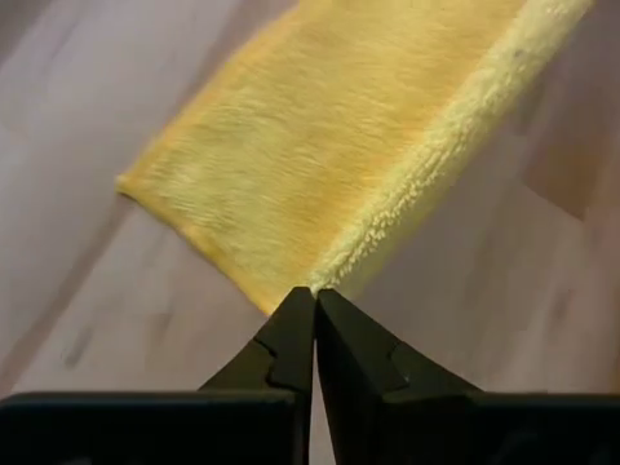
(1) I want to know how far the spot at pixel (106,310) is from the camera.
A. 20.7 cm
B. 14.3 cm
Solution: B
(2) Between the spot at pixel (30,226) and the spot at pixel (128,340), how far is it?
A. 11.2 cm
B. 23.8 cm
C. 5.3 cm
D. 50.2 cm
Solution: C
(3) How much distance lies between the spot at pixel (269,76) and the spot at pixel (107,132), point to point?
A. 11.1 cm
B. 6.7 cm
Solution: B
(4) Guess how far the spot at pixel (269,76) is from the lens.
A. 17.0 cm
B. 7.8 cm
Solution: A
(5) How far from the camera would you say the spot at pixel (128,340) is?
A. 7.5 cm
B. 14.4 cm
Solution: B
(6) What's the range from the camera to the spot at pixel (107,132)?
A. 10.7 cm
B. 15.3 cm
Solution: B
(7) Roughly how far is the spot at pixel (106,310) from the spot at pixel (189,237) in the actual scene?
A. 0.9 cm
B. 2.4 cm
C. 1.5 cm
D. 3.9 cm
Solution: D
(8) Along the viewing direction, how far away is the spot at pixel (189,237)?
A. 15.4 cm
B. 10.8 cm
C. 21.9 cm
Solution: A
